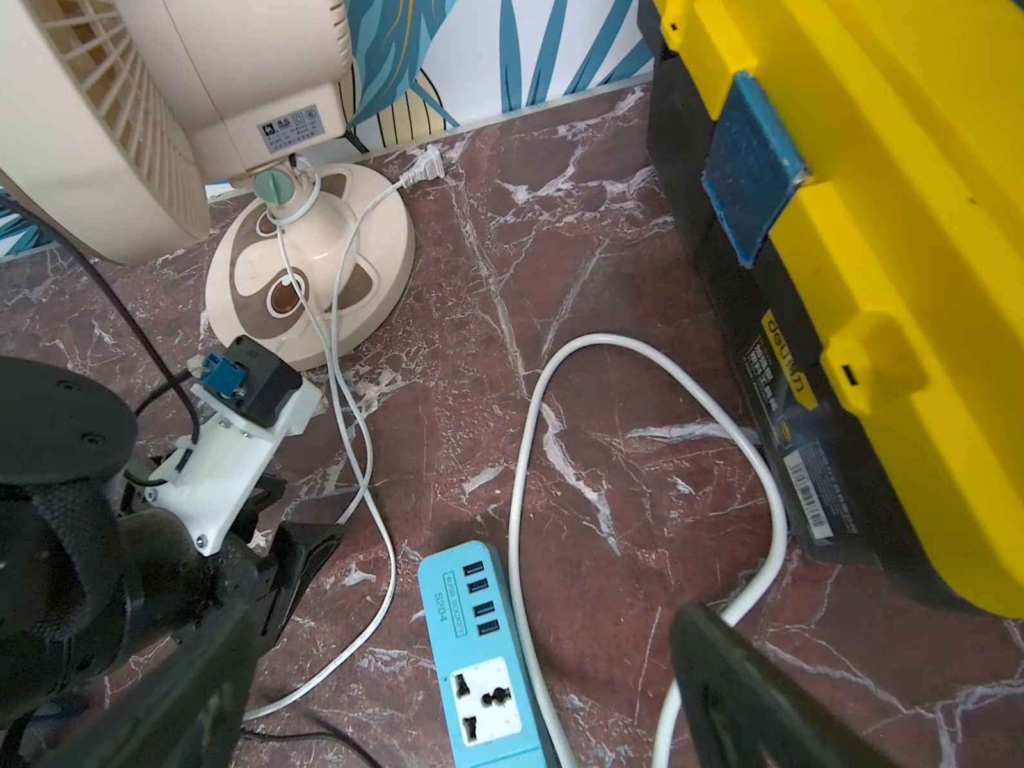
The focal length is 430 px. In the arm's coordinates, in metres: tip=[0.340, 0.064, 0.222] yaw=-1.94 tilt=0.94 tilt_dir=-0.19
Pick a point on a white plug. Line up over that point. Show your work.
White plug: pixel (427, 169)
Spot straight below the gripper: (542, 611)
Offset right in the picture ≈ -0.083 m
Offset up in the picture ≈ 0.370 m
Picture right, in the arm's axes = (cos(yaw), sin(yaw)) = (cos(-1.94), sin(-1.94)) = (-0.361, -0.933)
Picture up, in the arm's axes = (-sin(yaw), cos(yaw)) = (0.933, -0.361)
Move = offset right * picture right + offset up * picture up = -0.083 * (-0.361, -0.933) + 0.370 * (0.933, -0.361) = (0.375, -0.056) m
Goal = tip + move = (0.340, 0.064) + (0.375, -0.056) = (0.715, 0.008) m
Distance to move = sqrt(0.375^2 + (-0.056)^2) = 0.379 m
Already lined up (within 0.02 m)? 0.379 >= 0.02, so no
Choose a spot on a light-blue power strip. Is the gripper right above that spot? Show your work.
Light-blue power strip: pixel (495, 729)
Spot straight below the gripper: (542, 611)
Offset right in the picture ≈ -0.028 m
Offset up in the picture ≈ -0.054 m
Picture right, in the arm's axes = (cos(yaw), sin(yaw)) = (cos(-1.94), sin(-1.94)) = (-0.361, -0.933)
Picture up, in the arm's axes = (-sin(yaw), cos(yaw)) = (0.933, -0.361)
Move = offset right * picture right + offset up * picture up = -0.028 * (-0.361, -0.933) + (-0.054) * (0.933, -0.361) = (-0.040, 0.046) m
Goal = tip + move = (0.340, 0.064) + (-0.040, 0.046) = (0.300, 0.110) m
Distance to move = sqrt((-0.040)^2 + 0.046^2) = 0.061 m
Lined up (within 0.02 m)? 0.061 >= 0.02, so no
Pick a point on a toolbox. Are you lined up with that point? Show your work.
Toolbox: pixel (866, 137)
Spot straight below the gripper: (542, 611)
Offset right in the picture ≈ 0.137 m
Offset up in the picture ≈ 0.139 m
Picture right, in the arm's axes = (cos(yaw), sin(yaw)) = (cos(-1.94), sin(-1.94)) = (-0.361, -0.933)
Picture up, in the arm's axes = (-sin(yaw), cos(yaw)) = (0.933, -0.361)
Move = offset right * picture right + offset up * picture up = 0.137 * (-0.361, -0.933) + 0.139 * (0.933, -0.361) = (0.080, -0.178) m
Goal = tip + move = (0.340, 0.064) + (0.080, -0.178) = (0.420, -0.114) m
Distance to move = sqrt(0.080^2 + (-0.178)^2) = 0.195 m
Lined up (within 0.02 m)? 0.195 >= 0.02, so no
